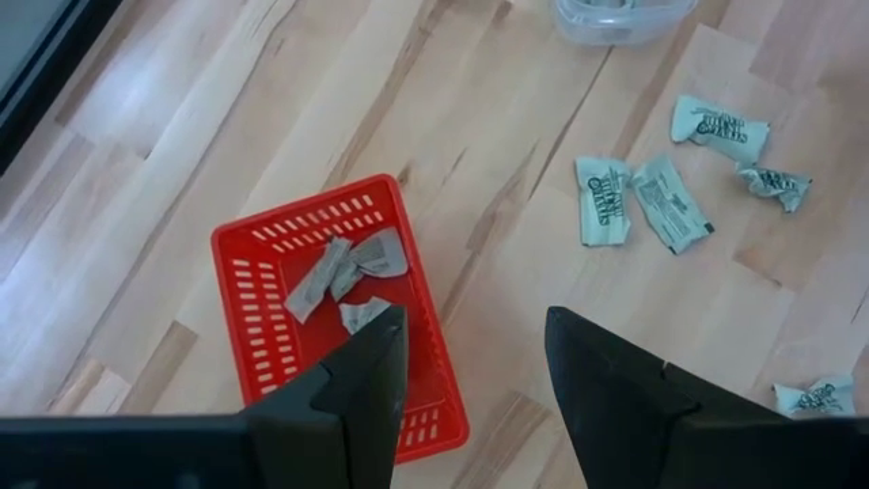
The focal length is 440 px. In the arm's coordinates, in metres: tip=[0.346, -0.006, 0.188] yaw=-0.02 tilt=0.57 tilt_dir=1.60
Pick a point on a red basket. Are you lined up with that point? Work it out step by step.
Red basket: at (272, 294)
Where the gripper would land: (462, 339)
Offset right in the picture ≈ -0.125 m
Offset up in the picture ≈ 0.029 m
Picture right, in the arm's axes = (cos(yaw), sin(yaw)) = (cos(-0.02), sin(-0.02)) = (1.000, -0.020)
Picture up, in the arm's axes = (-sin(yaw), cos(yaw)) = (0.020, 1.000)
Move = offset right × picture right + offset up × picture up = -0.125 × (1.000, -0.020) + 0.029 × (0.020, 1.000) = (-0.124, 0.032) m
New position = tip + move = (0.346, -0.006) + (-0.124, 0.032) = (0.222, 0.026) m
Distance to move = √((-0.124)² + 0.032²) = 0.128 m
Lined up (within 0.02 m)? 0.128 ≥ 0.02, so no
